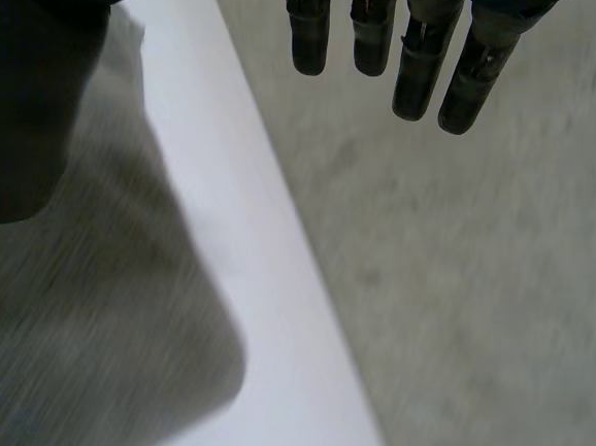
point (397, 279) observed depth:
58.1 centimetres
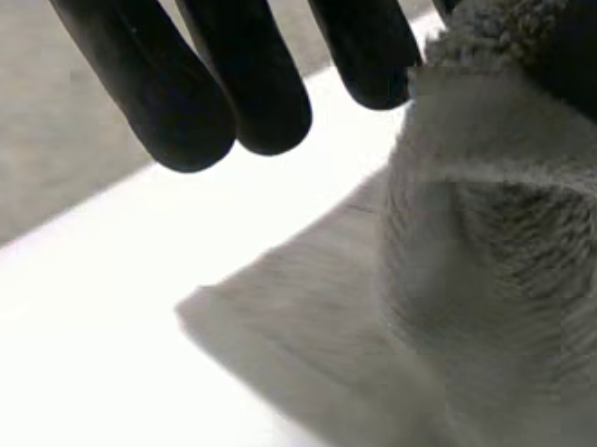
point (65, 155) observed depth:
66.3 centimetres
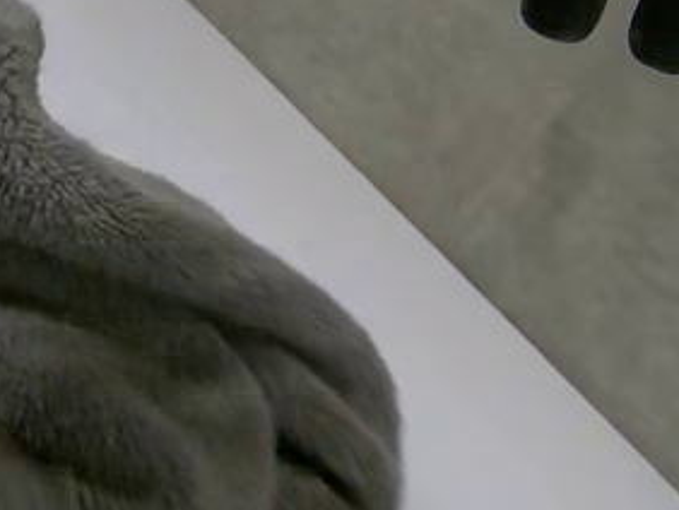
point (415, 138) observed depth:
67.6 centimetres
